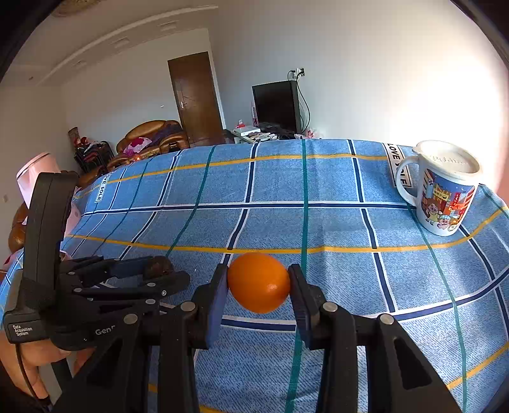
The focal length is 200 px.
Any idea how wide the orange at pixel [258, 280] is? Roughly is fine.
Answer:
About 0.03m.
Estimate the distance between the camera and the orange at pixel [258, 280]. Roughly is fine.
Answer:
About 0.10m.
